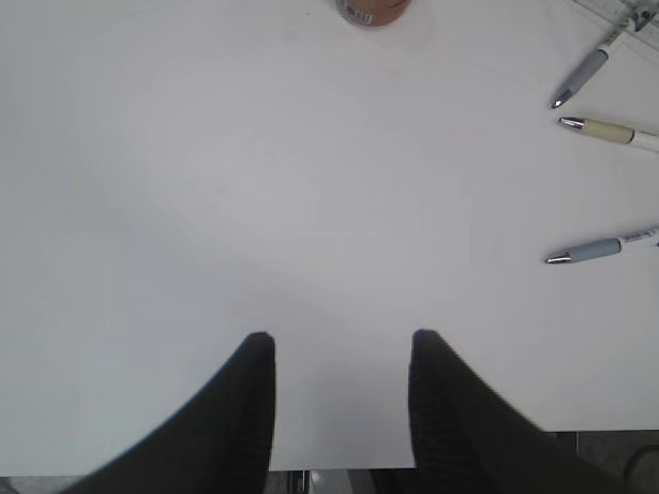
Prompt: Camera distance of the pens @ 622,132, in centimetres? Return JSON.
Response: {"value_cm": 38.9}

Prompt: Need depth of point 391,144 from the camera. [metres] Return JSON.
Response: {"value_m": 0.384}

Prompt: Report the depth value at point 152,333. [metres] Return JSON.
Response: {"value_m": 0.374}

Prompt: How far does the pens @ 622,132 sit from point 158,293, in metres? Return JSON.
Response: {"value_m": 0.357}

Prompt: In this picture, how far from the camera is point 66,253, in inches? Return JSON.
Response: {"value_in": 14.5}

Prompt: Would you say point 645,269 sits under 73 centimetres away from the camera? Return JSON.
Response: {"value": true}

